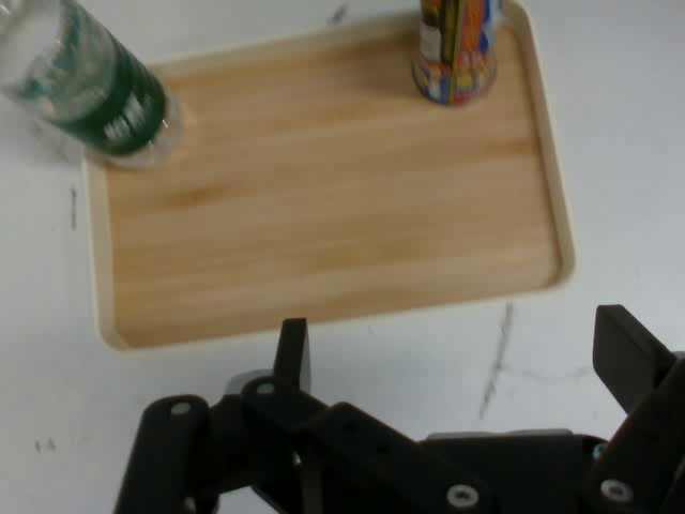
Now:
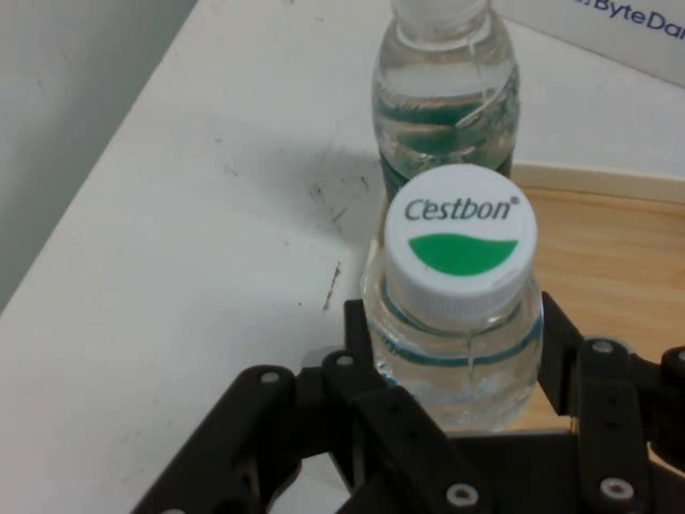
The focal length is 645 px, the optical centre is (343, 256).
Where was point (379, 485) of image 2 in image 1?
on the gripper
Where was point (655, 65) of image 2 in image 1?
out of view
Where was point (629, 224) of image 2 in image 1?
[279, 84]
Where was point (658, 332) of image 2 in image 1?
[314, 165]
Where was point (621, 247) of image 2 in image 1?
[277, 106]
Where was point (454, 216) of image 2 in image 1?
out of view
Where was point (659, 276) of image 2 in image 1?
[308, 121]
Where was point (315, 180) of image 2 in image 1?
[32, 121]
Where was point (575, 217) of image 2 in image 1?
[239, 91]
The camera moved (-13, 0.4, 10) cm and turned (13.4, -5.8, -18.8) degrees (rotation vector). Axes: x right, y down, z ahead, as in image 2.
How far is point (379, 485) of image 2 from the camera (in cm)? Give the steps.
Same point in image 1: it moves with the camera, so can't triangulate
Depth ≈ 10.4 cm
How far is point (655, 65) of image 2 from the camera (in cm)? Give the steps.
Same point in image 1: out of view, so can't triangulate
Depth ≈ 38.7 cm
